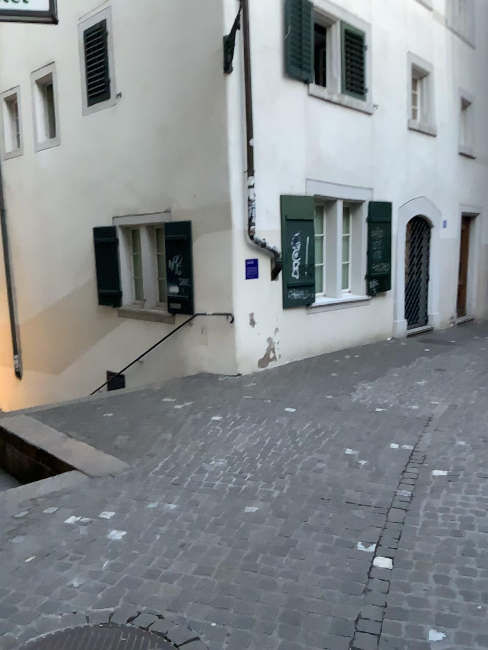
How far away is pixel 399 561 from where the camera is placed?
280cm

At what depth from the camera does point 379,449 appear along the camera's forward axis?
14.9 ft

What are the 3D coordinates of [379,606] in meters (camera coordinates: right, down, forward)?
(0.60, 1.28, 2.40)

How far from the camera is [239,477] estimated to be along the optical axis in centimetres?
394

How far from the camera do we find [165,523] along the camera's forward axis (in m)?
3.22

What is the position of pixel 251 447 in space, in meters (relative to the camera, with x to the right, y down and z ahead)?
(0.07, 1.10, 4.59)

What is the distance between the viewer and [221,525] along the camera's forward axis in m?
3.18

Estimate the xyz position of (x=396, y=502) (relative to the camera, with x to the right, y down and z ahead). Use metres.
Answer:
(1.00, 1.20, 3.52)

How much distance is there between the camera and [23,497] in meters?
3.73

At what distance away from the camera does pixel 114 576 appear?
2.61 m

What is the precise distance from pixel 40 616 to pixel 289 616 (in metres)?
1.05

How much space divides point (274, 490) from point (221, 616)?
4.73ft

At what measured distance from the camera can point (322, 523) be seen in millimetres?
3229

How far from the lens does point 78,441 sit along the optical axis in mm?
4848
